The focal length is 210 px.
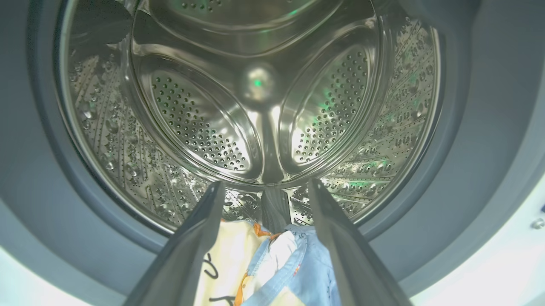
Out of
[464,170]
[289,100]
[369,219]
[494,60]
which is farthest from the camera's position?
[289,100]

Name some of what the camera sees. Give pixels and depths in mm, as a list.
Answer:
- steel drum (256, 106): 450 mm

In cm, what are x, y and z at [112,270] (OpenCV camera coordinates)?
(-12.0, 9.3, 15.2)

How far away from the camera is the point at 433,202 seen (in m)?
0.18

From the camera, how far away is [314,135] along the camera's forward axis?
0.51 meters

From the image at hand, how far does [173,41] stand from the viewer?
39.0 centimetres

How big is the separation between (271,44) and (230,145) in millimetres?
246

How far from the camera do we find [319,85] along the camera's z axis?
0.45 m

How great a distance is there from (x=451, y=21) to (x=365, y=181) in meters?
0.32

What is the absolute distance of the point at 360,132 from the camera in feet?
1.58

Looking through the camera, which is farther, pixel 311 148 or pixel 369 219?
pixel 311 148

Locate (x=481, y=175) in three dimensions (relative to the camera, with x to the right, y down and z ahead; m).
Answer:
(0.151, 0.020, 0.141)

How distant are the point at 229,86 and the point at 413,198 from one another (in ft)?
1.20

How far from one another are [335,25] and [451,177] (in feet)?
1.13

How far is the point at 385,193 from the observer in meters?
0.24

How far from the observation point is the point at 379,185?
1.228 ft

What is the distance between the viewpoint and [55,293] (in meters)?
0.13

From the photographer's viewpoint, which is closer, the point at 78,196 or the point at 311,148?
the point at 78,196
